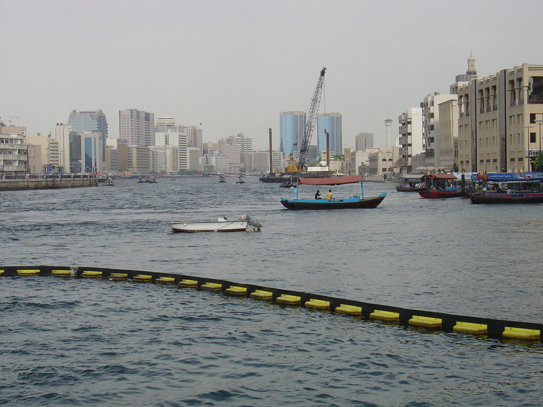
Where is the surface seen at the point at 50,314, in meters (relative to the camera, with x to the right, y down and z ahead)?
(-8.36, 4.23, 22.62)

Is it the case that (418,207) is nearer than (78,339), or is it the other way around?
(78,339)

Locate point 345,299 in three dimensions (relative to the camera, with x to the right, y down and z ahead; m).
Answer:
(2.74, 3.56, 22.20)

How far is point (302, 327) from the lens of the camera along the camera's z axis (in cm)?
1998

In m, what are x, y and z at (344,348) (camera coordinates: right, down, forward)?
(2.16, 4.32, 17.73)

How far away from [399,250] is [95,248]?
21031 millimetres

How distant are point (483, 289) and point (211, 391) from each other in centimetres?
1458

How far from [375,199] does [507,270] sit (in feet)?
147

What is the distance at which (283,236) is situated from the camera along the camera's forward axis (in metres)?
46.9

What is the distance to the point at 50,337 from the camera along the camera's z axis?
1962 centimetres

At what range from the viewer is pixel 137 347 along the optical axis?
18.3 m

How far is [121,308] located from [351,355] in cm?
1024

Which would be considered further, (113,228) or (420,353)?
(113,228)

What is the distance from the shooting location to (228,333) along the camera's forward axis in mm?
19562

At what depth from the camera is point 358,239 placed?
4369cm

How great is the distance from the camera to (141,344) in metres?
18.6

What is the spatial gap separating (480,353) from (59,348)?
41.2 feet

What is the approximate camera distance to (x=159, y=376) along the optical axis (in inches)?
628

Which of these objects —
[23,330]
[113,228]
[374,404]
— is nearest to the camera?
[374,404]

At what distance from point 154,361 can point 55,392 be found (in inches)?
117

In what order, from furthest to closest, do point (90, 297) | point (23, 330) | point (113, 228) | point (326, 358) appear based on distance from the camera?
point (113, 228)
point (90, 297)
point (23, 330)
point (326, 358)

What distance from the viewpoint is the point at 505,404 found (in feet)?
45.3

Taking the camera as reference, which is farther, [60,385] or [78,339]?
[78,339]
